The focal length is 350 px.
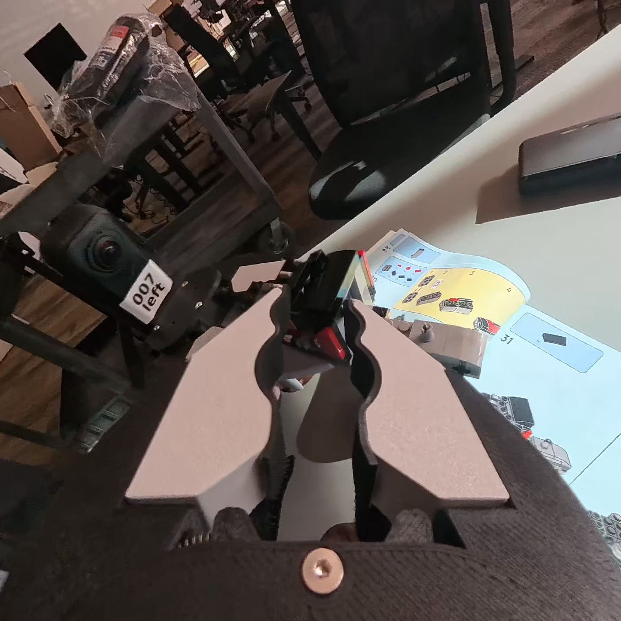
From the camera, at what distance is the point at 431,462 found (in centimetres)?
6.8

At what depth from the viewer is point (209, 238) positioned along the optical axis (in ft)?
6.41

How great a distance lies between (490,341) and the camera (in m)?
0.26

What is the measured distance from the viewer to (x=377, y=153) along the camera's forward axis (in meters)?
1.04

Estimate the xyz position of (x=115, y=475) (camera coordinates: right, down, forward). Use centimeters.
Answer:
(-3.7, 3.1, 6.6)

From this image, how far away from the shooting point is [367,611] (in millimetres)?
44

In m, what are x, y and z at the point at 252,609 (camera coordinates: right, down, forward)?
(-0.008, 0.040, 0.045)

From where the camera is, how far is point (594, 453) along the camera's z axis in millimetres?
192

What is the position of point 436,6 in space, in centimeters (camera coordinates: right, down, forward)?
(33.9, -80.1, 97.1)

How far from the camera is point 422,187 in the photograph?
411mm

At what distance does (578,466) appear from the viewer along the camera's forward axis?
0.19 metres

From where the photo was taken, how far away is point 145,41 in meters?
1.31

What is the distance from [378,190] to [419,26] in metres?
0.49

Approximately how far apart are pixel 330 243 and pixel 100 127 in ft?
4.43
